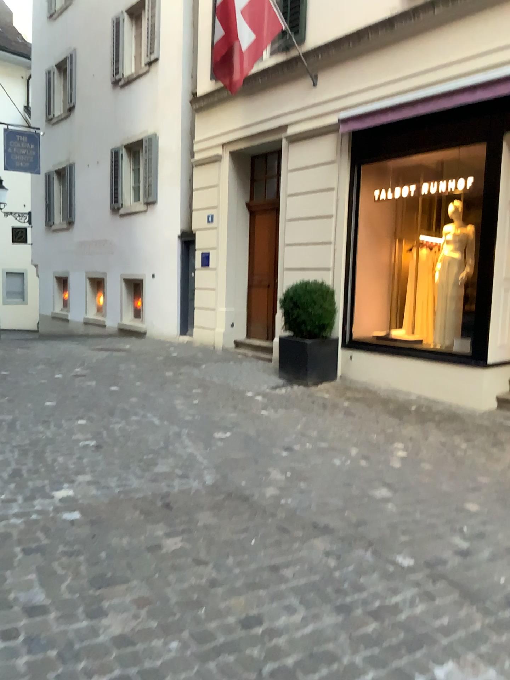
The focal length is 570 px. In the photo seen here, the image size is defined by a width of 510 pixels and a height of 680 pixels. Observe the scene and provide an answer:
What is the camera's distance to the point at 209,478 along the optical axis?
12.1 ft

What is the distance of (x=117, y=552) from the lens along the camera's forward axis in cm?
257

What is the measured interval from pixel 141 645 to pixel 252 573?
2.21 ft

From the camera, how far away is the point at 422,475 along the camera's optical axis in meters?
4.15

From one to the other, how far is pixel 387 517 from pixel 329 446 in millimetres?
1308

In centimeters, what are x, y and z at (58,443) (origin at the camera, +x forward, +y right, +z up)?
(402, -139, -79)

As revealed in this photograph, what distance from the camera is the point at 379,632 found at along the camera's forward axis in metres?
2.17

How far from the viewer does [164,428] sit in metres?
4.73

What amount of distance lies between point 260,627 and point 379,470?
223 cm

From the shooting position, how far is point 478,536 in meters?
3.17

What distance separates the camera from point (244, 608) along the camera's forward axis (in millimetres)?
2238

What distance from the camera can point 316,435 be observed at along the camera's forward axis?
487 centimetres

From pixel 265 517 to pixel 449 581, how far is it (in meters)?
0.99

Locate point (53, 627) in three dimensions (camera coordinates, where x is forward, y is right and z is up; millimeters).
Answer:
(2012, -714, -1046)

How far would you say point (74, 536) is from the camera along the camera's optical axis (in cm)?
268

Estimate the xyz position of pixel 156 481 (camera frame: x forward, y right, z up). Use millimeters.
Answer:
(3531, -606, -924)
